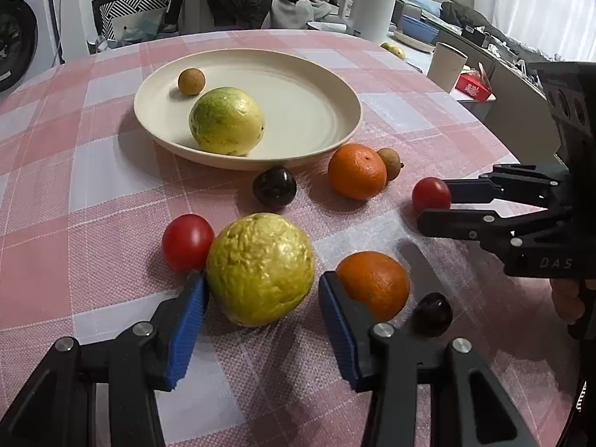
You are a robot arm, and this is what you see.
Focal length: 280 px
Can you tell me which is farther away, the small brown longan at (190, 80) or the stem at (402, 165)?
small brown longan
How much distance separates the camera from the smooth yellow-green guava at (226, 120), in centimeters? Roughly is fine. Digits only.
16
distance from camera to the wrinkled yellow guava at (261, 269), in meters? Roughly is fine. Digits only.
0.10
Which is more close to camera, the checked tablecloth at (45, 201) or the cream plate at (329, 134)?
checked tablecloth
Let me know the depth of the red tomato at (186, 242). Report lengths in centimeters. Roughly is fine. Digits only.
13
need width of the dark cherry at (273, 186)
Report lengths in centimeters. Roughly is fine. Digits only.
3
